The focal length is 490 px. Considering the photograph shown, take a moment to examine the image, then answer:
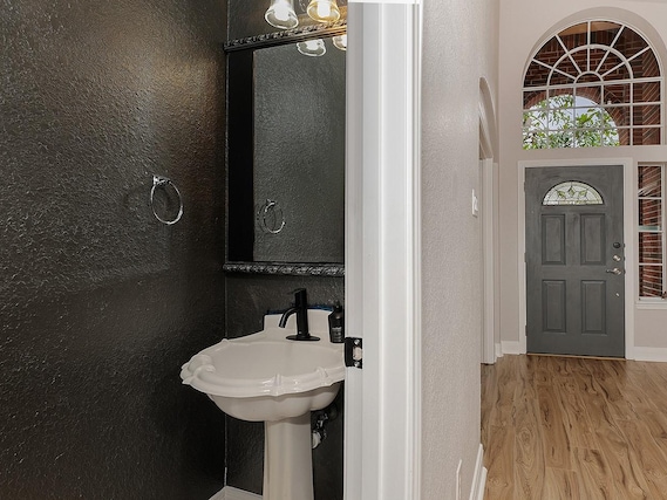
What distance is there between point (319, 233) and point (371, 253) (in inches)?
41.7

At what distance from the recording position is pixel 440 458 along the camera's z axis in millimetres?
1225

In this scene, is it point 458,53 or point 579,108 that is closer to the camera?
point 458,53

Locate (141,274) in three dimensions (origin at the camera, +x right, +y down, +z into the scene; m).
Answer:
(-0.66, 0.08, 1.69)

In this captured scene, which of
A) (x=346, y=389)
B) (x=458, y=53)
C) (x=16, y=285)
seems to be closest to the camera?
(x=346, y=389)

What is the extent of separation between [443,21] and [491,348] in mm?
3635

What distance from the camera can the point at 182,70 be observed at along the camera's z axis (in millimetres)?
1851

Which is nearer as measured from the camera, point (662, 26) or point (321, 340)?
point (321, 340)

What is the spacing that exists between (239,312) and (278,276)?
245mm

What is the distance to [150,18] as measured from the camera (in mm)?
1713

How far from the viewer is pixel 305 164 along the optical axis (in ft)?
6.51

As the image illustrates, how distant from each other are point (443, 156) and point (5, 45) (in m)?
1.17

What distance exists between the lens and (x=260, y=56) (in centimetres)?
206

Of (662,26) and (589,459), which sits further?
(662,26)

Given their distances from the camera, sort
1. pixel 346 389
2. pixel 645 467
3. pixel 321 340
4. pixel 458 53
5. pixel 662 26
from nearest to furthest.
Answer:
pixel 346 389
pixel 458 53
pixel 321 340
pixel 645 467
pixel 662 26

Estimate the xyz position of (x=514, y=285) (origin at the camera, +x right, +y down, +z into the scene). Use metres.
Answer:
(1.76, 0.34, 4.83)

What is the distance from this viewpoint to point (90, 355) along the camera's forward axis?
1.51 metres

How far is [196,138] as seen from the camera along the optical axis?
1.93 meters

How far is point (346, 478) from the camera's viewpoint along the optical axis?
949 millimetres

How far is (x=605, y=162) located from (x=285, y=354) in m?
4.08

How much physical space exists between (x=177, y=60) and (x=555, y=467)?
2.50m

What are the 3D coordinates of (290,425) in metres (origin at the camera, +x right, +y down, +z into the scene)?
(-0.15, 0.60, 1.67)

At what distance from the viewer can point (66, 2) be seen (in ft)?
4.67
